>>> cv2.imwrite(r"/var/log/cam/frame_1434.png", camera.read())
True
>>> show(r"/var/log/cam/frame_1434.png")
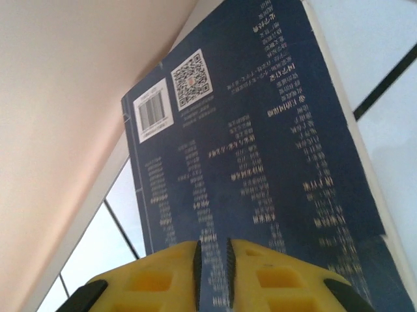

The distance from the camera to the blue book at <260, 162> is 11.6cm.
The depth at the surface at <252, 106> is 12.0cm.
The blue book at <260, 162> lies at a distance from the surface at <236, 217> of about 2.8cm.
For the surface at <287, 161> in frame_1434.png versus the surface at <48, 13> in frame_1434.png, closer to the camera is the surface at <287, 161> in frame_1434.png.
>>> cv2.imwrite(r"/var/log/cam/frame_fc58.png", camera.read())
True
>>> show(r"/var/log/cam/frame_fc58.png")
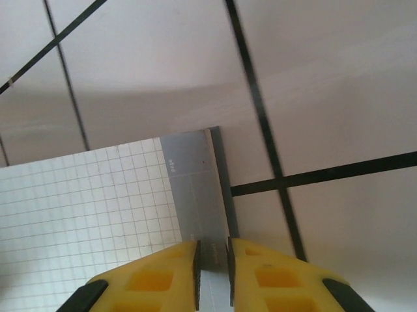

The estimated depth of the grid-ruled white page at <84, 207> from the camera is 12.4cm.
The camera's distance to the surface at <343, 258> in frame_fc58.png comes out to 8.4cm.
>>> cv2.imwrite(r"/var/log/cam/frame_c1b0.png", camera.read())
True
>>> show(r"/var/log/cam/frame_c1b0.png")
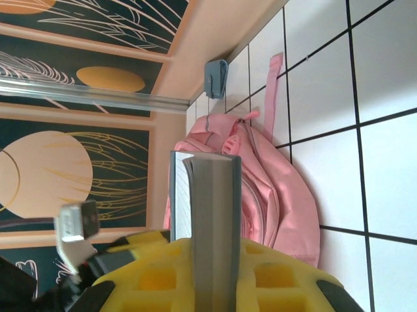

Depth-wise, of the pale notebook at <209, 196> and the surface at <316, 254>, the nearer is the pale notebook at <209, 196>.
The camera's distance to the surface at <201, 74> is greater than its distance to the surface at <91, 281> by 41.0cm.
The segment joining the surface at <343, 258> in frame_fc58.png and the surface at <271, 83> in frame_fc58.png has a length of 6.3cm.
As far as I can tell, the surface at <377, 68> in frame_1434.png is 10.2cm from the camera.
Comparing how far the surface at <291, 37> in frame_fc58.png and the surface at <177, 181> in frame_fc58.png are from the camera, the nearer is the surface at <291, 37> in frame_fc58.png.
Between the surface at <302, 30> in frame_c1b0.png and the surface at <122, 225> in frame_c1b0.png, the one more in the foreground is the surface at <302, 30> in frame_c1b0.png.
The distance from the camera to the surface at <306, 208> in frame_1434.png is 10.2cm.
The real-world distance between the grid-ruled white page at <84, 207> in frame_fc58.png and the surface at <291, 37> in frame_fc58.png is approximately 11.5cm.
